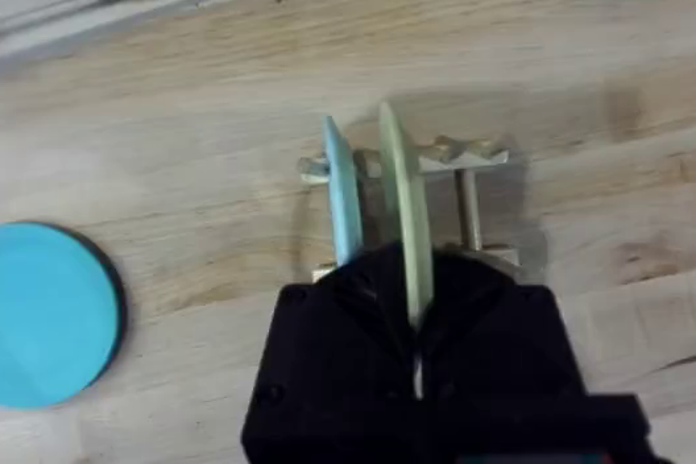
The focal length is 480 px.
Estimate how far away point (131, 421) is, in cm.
30.9
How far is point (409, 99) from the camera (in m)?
0.305
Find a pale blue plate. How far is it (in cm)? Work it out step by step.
Position in the image: (53, 286)
Opposite edges: (54, 227), (54, 404)
Span in pixels = 404 - 227 = 177 px
Real span ≈ 11.0 cm
Depth = focal length · real span / span in pixels = 480 · 11.0 / 177 = 29.8 cm
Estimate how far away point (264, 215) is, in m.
0.306
